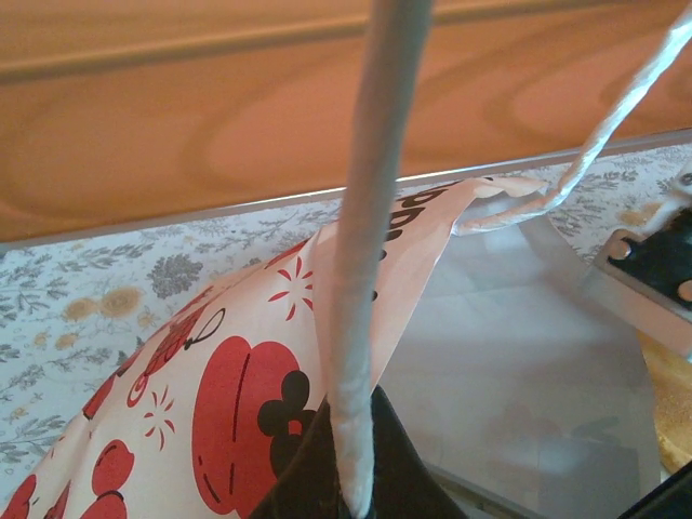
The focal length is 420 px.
how far between the surface at (289, 216) and the surface at (62, 384)
Roughly is fine.
28 cm.
Say which is nearer to the lens: the surface at (289, 216) or the surface at (62, 384).
The surface at (62, 384).
Of the two, the surface at (9, 140) and the surface at (491, 442), which is closest to the camera?
The surface at (491, 442).
Tell me the distance from the viewpoint to the surface at (233, 181). Roughly is fine.
54 cm.
Estimate the camera's range to the surface at (1, 197). Roughly is fine.
49 cm.
